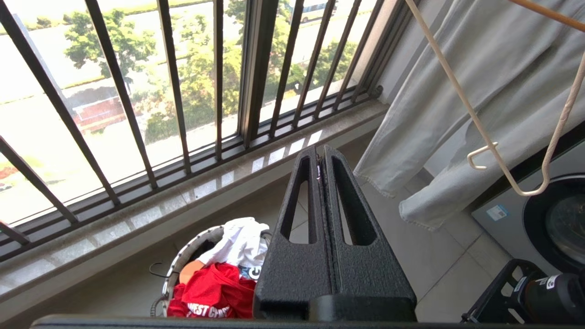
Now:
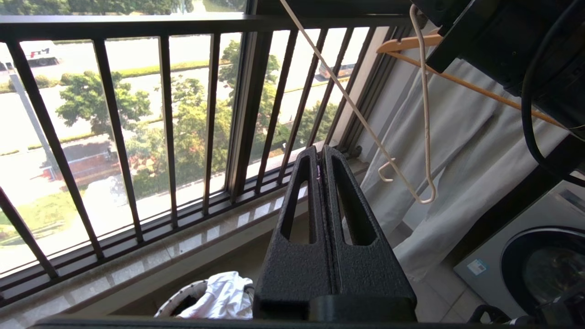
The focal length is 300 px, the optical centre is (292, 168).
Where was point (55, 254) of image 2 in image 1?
[72, 201]
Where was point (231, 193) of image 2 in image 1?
[244, 137]
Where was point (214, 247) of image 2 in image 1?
[229, 193]
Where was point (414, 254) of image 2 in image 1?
[432, 205]
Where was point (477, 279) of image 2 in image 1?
[495, 225]
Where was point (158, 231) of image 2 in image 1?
[171, 177]
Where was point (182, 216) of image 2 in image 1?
[195, 162]
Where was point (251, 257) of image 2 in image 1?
[266, 203]
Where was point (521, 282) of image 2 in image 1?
[541, 229]
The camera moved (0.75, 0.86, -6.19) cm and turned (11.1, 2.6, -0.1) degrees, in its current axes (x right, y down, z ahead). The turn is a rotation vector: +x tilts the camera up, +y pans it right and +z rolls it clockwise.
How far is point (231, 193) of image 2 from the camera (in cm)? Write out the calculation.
In image 1: (244, 137)
Lens distortion: small
With the camera's turn undone = (244, 137) rotated by (-11.1, -2.6, 0.1) degrees = (230, 195)
Shift in y = 195 - 193 = 2 px, too small to triangulate
Depth by eye ≈ 136.9 cm
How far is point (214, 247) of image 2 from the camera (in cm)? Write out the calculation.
In image 1: (229, 193)
Lens distortion: small
With the camera's turn undone = (229, 193) rotated by (-11.1, -2.6, 0.1) degrees = (212, 254)
Shift in y = 254 - 247 = 7 px, too small to triangulate
Depth by eye ≈ 136.2 cm
